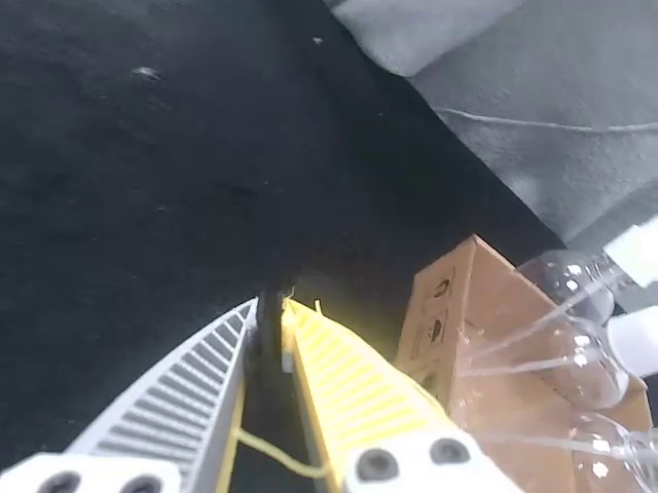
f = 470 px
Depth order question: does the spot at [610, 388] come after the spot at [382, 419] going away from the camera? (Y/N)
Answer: Y
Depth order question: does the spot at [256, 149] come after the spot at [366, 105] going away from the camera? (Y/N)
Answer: N
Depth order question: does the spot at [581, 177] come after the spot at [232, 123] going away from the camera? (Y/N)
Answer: Y
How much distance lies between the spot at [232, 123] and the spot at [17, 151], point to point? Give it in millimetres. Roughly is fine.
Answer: 114mm
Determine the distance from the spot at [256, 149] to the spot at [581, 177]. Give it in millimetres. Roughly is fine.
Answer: 273mm
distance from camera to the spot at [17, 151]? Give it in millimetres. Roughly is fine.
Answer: 196mm
